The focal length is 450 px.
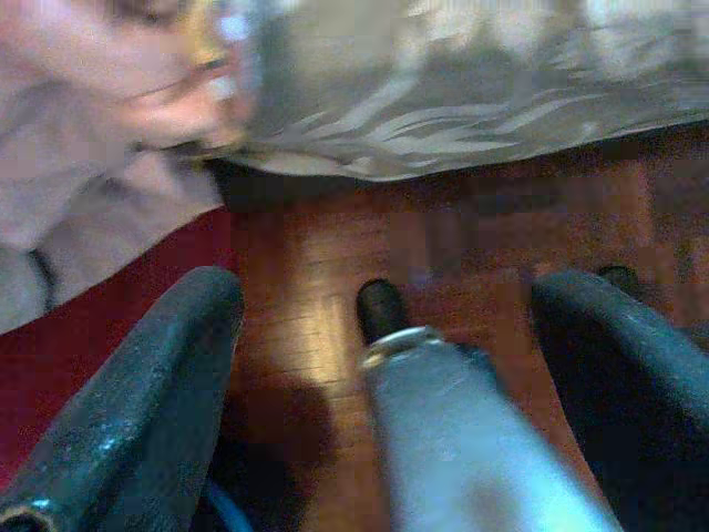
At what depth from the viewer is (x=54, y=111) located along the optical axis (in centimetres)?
20.8

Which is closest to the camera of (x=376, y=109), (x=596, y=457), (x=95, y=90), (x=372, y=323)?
(x=596, y=457)

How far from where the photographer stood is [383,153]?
360mm

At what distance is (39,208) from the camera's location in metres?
0.24

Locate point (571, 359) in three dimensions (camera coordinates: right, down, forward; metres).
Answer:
(0.042, 0.018, 0.086)

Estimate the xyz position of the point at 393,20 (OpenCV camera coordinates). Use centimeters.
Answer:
(2.1, -13.6, 24.1)

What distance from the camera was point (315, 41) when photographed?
24.5cm

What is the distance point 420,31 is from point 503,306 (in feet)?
1.57

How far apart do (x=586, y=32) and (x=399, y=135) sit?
13.5 centimetres

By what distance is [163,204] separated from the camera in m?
0.31

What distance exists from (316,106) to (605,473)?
0.857ft

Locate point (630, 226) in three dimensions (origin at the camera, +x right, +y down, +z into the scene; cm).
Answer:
(39.5, -5.9, 62.7)

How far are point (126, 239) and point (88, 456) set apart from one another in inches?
11.72

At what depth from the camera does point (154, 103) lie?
0.657 feet

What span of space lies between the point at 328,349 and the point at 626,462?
610 millimetres

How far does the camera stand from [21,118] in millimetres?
205

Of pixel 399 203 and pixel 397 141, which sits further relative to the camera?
pixel 399 203

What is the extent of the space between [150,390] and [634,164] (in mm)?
719

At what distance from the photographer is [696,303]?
2.049ft

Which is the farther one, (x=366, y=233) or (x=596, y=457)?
(x=366, y=233)

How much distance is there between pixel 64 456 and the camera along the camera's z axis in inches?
2.07

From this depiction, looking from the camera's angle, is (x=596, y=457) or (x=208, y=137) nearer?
(x=596, y=457)

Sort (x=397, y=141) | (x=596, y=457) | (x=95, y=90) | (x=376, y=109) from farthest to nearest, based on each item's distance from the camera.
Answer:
(x=397, y=141) → (x=376, y=109) → (x=95, y=90) → (x=596, y=457)
